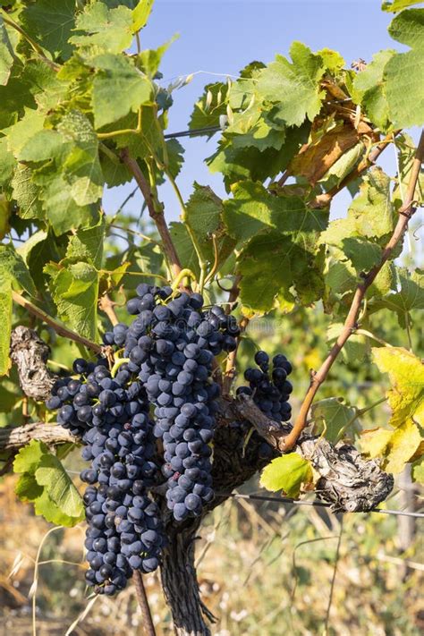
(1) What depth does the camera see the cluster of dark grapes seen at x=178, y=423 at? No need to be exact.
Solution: Approx. 94 centimeters.
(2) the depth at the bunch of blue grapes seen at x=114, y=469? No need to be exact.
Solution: Approx. 99 centimeters.
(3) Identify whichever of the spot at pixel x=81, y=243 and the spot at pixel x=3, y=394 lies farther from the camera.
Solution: The spot at pixel x=3, y=394.
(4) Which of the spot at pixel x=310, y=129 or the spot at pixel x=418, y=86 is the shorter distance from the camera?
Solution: The spot at pixel x=418, y=86.
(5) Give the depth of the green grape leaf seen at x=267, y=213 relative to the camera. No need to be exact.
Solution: Approx. 103 centimeters.
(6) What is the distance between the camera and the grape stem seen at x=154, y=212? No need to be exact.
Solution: Approx. 102 centimeters.
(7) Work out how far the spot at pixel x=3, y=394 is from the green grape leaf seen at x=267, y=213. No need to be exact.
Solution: Approx. 48 centimeters.
